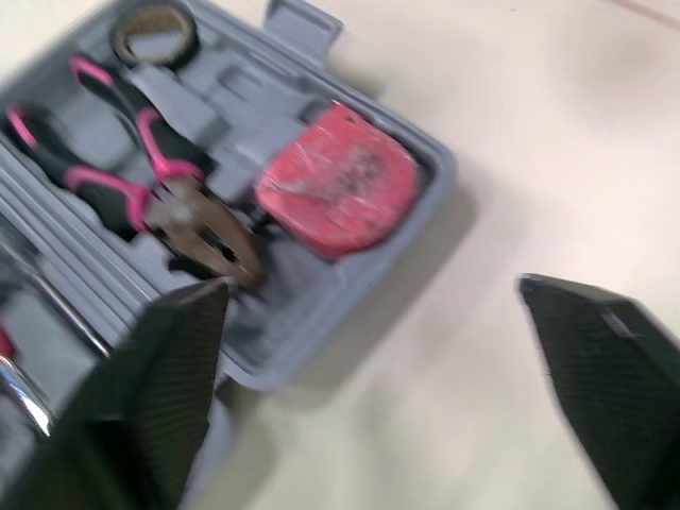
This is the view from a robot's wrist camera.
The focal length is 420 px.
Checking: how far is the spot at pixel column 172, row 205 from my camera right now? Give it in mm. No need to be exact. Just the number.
176
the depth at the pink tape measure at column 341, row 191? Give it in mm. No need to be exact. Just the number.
168
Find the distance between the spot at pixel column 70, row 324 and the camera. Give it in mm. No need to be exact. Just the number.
167
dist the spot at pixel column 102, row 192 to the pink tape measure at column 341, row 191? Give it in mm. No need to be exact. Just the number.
104
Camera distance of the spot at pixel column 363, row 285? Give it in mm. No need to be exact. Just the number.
161
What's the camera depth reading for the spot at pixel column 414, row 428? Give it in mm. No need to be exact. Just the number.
154
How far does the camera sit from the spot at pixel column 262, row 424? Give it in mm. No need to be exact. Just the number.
160
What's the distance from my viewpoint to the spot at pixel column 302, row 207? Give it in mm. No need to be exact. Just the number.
168
